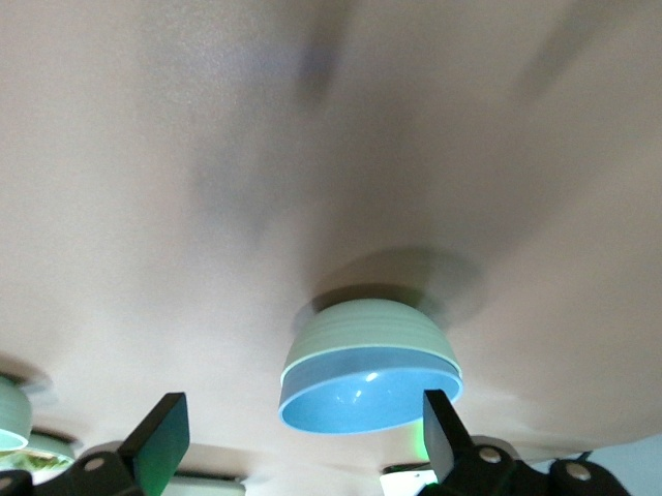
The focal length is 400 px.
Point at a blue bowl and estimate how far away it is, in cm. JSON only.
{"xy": [355, 390], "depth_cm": 35.0}
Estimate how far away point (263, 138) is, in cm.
19.8
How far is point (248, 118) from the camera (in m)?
0.19
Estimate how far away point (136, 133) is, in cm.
19.6
